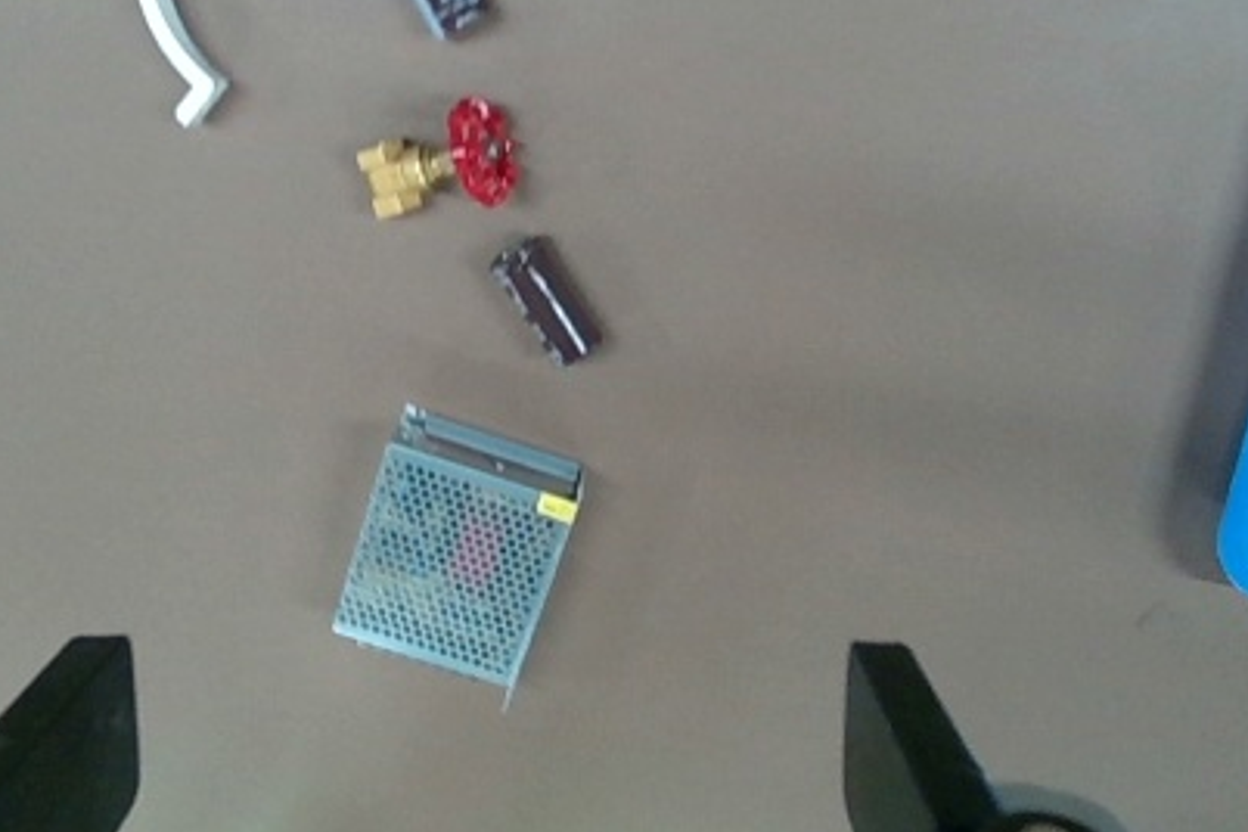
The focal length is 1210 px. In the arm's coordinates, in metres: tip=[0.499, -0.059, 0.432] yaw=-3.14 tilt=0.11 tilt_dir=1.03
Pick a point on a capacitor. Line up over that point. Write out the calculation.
Capacitor: at (541, 299)
Going straight down, the gripper lands at: (596, 214)
Offset right in the image ≈ -0.026 m
Offset up in the image ≈ -0.038 m
Image right, in the arm's axes = (cos(yaw), sin(yaw)) = (cos(-3.14), sin(-3.14)) = (-1.000, -0.002)
Image up, in the arm's axes = (-sin(yaw), cos(yaw)) = (0.002, -1.000)
Move = offset right · image right + offset up · image up = -0.026 · (-1.000, -0.002) + (-0.038) · (0.002, -1.000) = (0.026, 0.038) m
Target = tip + move = (0.499, -0.059) + (0.026, 0.038) = (0.525, -0.021) m
Length of the move = √(0.026² + 0.038²) = 0.046 m
Lined up before moving (within 0.02 m)? 0.046 ≥ 0.02, so no
